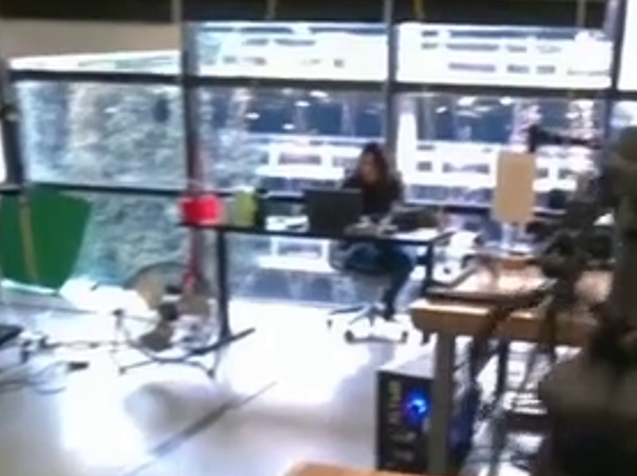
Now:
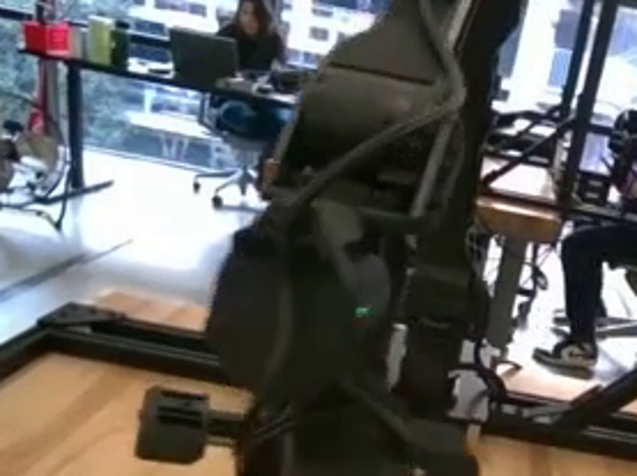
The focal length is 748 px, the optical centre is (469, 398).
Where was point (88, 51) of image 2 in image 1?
[233, 217]
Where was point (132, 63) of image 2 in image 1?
[271, 222]
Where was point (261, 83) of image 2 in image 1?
[384, 226]
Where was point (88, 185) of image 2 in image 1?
[234, 333]
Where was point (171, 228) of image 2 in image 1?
[308, 365]
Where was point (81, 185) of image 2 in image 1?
[229, 333]
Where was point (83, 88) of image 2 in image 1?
[227, 247]
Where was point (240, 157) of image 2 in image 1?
[362, 289]
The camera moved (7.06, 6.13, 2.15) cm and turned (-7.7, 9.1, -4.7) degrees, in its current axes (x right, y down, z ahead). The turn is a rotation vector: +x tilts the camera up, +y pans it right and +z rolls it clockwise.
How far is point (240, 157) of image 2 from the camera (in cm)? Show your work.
Match in image 1: (362, 289)
Lens distortion: small
With the camera's turn undone = (362, 289) rotated by (7.7, -9.1, 4.7) degrees = (246, 163)
Parallax in x = 246 − 240 = 6 px, too small to triangulate
Estimated depth ≈ 394.2 cm
